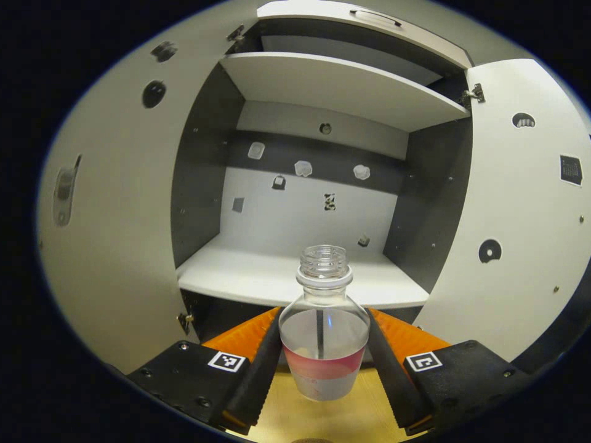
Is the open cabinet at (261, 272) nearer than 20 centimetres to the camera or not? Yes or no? no
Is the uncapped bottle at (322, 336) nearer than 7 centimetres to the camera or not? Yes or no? no
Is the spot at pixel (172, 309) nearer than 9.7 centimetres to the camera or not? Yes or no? no
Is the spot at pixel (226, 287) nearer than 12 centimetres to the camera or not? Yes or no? no
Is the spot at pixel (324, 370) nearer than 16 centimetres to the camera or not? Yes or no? yes
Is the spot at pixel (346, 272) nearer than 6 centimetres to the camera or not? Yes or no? no
